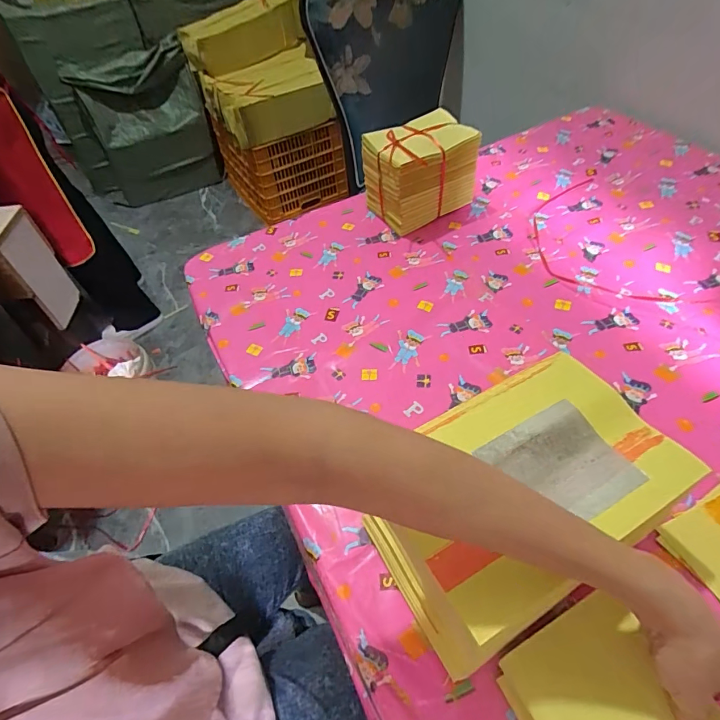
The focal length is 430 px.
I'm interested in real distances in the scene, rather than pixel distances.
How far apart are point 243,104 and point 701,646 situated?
192.5cm

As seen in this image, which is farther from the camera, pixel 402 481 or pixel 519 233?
pixel 519 233

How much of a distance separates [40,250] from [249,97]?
0.947 m

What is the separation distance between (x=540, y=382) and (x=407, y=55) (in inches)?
44.63

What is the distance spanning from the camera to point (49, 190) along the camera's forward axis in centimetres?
132.9

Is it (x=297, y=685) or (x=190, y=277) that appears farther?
(x=190, y=277)

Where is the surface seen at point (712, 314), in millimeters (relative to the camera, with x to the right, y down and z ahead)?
(482, -62, 583)

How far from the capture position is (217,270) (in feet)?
2.371

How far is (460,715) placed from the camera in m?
0.347

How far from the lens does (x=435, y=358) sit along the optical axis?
0.577 meters

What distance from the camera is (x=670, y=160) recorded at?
31.70 inches

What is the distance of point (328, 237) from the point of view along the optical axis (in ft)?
2.482

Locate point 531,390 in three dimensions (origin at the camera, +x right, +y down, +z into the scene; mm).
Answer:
(157, 29, 390)

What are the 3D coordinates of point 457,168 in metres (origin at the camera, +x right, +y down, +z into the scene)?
(0.159, -0.312, 0.702)

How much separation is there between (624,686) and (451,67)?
57.62 inches

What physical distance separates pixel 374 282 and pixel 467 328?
0.167m

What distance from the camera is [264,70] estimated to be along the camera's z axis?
172.0cm

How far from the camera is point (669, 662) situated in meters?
0.263

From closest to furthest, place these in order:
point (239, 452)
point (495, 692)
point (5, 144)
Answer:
1. point (239, 452)
2. point (495, 692)
3. point (5, 144)

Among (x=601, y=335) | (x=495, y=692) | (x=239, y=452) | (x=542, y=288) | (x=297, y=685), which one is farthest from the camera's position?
(x=542, y=288)

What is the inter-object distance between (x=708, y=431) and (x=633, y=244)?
1.100ft

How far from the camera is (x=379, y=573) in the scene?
419mm

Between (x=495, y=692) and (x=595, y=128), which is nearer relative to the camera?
(x=495, y=692)
